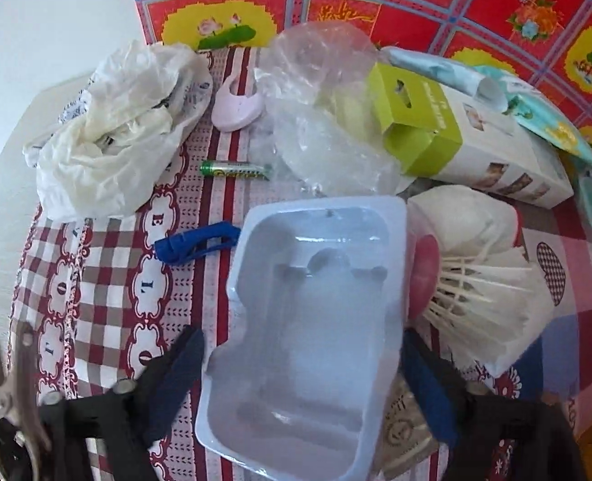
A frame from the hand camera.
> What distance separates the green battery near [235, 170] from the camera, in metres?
0.162 m
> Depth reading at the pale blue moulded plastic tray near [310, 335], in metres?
0.124 m
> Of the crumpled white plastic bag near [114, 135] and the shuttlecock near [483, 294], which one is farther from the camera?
the crumpled white plastic bag
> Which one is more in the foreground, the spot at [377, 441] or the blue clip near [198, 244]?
the spot at [377, 441]
